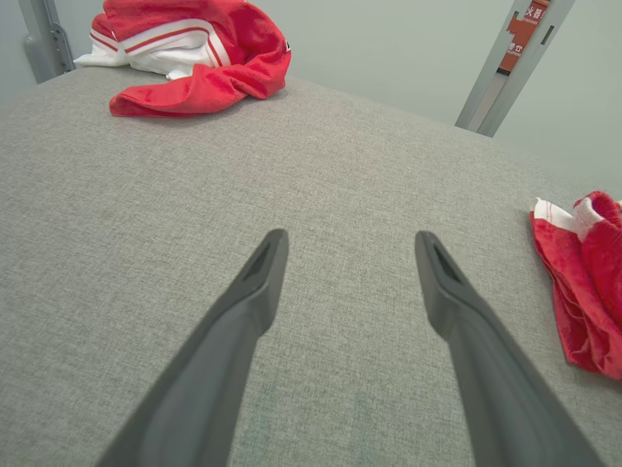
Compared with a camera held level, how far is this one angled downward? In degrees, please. 51
